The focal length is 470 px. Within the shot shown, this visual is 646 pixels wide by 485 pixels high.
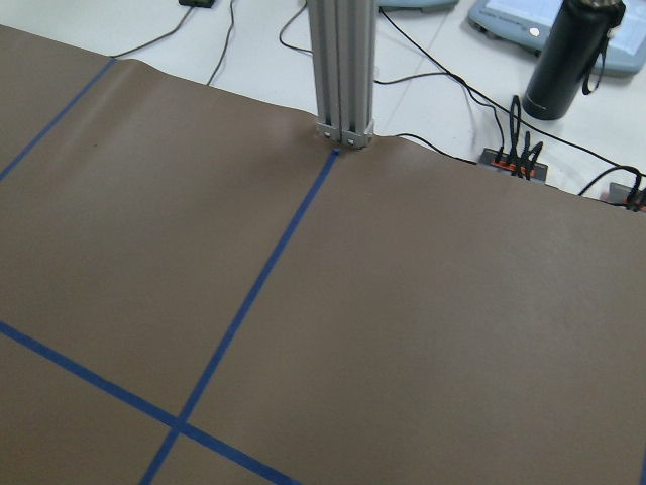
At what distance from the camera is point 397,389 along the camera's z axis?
442 mm

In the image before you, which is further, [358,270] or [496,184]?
[496,184]

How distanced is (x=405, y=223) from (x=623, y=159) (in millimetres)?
381

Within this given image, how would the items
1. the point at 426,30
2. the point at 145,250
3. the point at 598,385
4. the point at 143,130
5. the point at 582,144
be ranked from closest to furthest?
the point at 598,385, the point at 145,250, the point at 143,130, the point at 582,144, the point at 426,30

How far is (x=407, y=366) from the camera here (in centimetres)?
45.2

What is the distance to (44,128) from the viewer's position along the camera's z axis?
65.3 centimetres

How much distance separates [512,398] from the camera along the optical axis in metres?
0.43

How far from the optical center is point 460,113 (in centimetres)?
74.2

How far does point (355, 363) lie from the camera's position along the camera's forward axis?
0.46m

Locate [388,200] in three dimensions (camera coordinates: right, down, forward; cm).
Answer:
(7.6, -4.7, 54.5)

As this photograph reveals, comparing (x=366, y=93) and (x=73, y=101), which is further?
(x=73, y=101)

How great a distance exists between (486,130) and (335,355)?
451 millimetres

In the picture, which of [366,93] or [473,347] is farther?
[366,93]

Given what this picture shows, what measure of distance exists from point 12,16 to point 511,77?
1015mm

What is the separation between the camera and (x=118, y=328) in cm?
49.5

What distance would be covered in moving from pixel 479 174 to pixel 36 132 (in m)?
0.60

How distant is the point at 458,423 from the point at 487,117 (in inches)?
19.49

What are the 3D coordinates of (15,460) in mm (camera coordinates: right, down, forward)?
(-292, 208, 439)

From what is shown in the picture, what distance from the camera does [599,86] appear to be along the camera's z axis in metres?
0.74

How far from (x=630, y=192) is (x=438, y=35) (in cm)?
43.4

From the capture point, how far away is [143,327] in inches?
19.43

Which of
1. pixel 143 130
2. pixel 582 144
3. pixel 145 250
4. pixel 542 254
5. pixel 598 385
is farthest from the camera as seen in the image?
pixel 582 144

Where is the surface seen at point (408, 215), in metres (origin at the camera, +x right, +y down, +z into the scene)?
(0.097, -0.029, 0.533)
